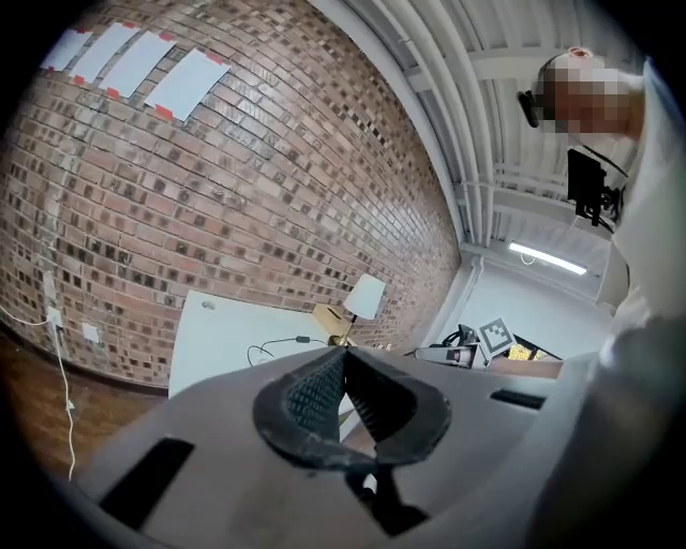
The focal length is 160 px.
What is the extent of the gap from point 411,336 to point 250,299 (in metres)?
2.602

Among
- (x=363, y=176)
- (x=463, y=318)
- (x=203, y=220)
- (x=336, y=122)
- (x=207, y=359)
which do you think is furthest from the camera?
(x=463, y=318)

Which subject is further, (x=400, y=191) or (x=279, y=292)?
(x=400, y=191)

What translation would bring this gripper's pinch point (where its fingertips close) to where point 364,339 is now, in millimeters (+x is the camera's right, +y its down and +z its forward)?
(208, 648, 1421)

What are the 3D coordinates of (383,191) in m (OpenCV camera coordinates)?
(0.269, -0.527, 1.017)

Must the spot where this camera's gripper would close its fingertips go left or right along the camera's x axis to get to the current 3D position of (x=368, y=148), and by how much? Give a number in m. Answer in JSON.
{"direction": "right", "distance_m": 0.139}

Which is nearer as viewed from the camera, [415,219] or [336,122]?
[336,122]

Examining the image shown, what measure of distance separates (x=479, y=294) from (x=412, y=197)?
2.764m

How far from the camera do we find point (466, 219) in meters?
2.333

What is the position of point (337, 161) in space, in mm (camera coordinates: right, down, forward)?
(-32, -557, 745)

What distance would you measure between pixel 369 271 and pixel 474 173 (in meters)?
1.467

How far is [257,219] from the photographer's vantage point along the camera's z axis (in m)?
0.625

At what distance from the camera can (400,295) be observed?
1.670m

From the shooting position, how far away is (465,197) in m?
1.609

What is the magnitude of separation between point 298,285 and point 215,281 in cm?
40.9

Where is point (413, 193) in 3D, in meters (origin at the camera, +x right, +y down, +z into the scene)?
(0.591, -0.642, 1.238)

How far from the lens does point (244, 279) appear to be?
67.3 centimetres

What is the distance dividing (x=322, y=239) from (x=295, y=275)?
237 millimetres

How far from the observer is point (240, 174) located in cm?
51.8

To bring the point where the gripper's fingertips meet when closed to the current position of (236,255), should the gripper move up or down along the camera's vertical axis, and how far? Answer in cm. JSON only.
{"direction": "up", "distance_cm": 11.1}

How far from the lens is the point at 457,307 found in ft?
9.322

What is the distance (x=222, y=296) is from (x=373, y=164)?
1095 mm

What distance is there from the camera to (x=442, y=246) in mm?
2046

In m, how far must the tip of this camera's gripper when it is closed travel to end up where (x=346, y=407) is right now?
0.480

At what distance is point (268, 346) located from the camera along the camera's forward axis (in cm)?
50.9

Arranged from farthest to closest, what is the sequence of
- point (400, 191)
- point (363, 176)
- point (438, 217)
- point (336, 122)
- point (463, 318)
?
point (463, 318) → point (438, 217) → point (400, 191) → point (363, 176) → point (336, 122)

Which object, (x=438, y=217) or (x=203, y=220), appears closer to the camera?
(x=203, y=220)
